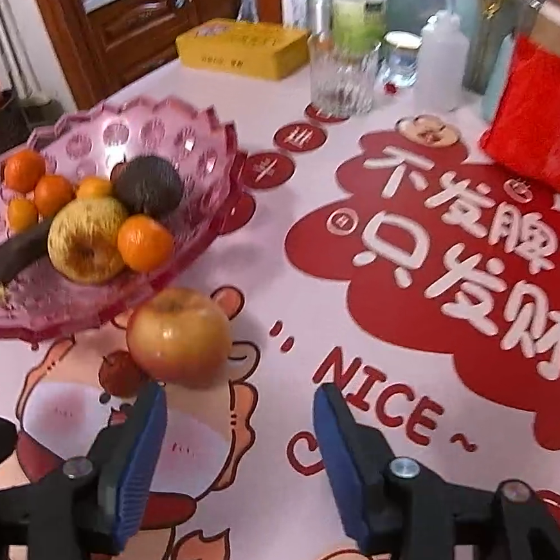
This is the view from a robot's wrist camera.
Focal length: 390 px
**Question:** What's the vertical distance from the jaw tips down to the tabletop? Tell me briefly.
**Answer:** I'd estimate 12 centimetres.

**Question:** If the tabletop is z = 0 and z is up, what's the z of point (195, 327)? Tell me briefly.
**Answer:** It's 6 centimetres up.

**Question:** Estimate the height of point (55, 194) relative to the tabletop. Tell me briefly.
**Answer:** It's 5 centimetres up.

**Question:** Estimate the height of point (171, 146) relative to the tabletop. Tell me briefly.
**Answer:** Its height is 4 centimetres.

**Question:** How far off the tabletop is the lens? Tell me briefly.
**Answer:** It's 25 centimetres up.

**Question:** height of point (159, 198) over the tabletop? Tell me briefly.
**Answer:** It's 6 centimetres up.

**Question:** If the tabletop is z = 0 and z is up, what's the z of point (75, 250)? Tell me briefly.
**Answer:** It's 5 centimetres up.

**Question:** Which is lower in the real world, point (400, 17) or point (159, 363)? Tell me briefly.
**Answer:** It's point (159, 363).

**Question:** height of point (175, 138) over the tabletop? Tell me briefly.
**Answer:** Its height is 4 centimetres.

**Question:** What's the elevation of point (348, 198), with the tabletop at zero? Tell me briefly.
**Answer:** It's 0 centimetres up.

